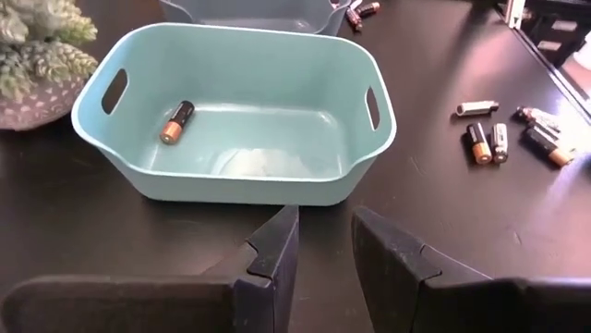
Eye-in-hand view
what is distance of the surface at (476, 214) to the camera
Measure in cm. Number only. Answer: 25.1
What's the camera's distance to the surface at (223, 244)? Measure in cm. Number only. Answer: 21.9
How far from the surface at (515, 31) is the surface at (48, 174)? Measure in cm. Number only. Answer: 69.8
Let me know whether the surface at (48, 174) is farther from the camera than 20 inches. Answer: no
